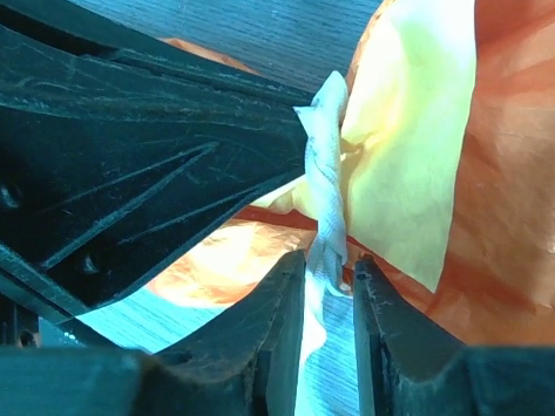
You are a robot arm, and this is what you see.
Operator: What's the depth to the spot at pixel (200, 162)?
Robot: Roughly 5.0 in.
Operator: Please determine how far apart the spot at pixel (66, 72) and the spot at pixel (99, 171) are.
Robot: About 1.0 in, straight-line.
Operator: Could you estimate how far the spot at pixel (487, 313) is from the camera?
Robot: About 6.9 in from the camera.
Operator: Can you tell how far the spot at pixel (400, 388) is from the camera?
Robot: Depth: 2.0 in.
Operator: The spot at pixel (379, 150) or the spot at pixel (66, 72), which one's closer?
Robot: The spot at pixel (66, 72) is the nearer one.
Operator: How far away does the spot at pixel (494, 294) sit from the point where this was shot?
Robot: It's about 6.9 in away.
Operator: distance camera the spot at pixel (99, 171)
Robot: Depth: 4.6 in.
